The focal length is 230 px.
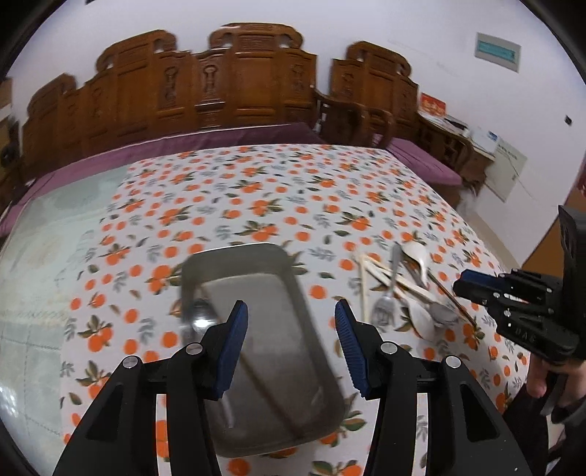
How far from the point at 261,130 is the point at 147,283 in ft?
3.300

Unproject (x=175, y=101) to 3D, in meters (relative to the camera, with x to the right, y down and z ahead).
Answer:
(-0.625, -0.791, 0.892)

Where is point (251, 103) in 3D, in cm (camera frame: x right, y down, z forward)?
(-22.5, -79.0, 102.7)

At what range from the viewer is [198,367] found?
6.8cm

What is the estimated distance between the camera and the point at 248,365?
0.209 m

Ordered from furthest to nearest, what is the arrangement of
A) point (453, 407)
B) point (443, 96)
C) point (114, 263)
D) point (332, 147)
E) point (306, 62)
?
1. point (443, 96)
2. point (306, 62)
3. point (332, 147)
4. point (114, 263)
5. point (453, 407)

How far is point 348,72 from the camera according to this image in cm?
103.9

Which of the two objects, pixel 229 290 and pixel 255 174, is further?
pixel 255 174

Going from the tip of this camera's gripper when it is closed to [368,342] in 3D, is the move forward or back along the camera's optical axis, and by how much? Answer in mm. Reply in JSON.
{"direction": "back", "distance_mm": 47}

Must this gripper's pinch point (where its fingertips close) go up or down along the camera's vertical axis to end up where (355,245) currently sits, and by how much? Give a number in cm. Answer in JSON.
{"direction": "up", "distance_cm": 4.1}

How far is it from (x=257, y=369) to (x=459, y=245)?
45.7 centimetres

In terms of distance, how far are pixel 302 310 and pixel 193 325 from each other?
0.122m

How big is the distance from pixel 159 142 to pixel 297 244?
1.012 meters

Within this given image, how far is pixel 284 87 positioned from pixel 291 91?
4.9cm

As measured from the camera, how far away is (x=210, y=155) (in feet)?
1.765

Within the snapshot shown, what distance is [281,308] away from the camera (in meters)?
0.260

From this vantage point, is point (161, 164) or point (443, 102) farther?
point (443, 102)

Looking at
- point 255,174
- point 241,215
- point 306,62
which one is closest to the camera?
point 241,215

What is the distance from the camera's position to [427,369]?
0.213ft

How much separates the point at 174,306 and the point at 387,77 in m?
1.670

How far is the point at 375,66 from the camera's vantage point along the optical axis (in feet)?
3.346

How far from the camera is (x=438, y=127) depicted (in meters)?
1.094

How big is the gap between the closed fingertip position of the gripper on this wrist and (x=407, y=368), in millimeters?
79

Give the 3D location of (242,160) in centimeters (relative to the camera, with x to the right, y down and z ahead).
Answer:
(-12.4, -22.0, 52.2)

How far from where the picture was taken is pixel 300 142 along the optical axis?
96.6cm

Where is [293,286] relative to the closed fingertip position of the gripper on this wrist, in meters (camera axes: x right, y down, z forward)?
(0.001, 0.007, 0.122)

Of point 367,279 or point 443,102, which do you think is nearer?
point 367,279
